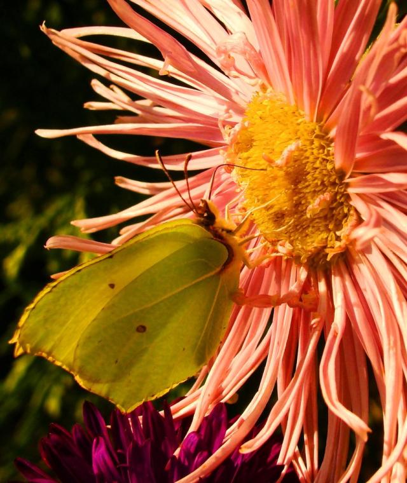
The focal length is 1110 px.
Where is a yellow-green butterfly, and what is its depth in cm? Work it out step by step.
Position in the image: (140, 310)
Opposite edges: (14, 354), (241, 249)
Apparent size = √((241 − 14)² + (354 − 249)²) = 250 px
Physical size ≈ 3.1 cm
Depth = focal length × physical size / apparent size = 1110 × 3.1 / 250 = 13.8 cm
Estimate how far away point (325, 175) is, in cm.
12.8
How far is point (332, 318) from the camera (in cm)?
13.4
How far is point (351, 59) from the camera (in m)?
0.123
